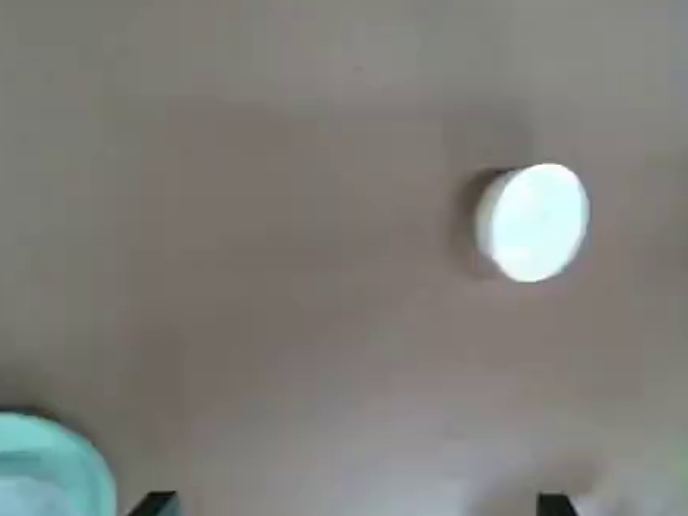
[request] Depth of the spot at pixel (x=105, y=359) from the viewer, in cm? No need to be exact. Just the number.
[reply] 51
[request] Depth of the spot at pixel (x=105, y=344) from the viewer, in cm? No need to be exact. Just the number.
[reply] 51
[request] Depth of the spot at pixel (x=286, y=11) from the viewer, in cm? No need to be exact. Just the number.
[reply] 51
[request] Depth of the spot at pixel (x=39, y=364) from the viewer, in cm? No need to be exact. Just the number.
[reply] 50
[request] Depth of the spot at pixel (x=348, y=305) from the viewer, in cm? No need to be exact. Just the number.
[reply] 59
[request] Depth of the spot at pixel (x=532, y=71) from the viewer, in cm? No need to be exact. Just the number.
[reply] 61
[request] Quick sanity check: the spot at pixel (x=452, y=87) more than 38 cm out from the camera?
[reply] Yes
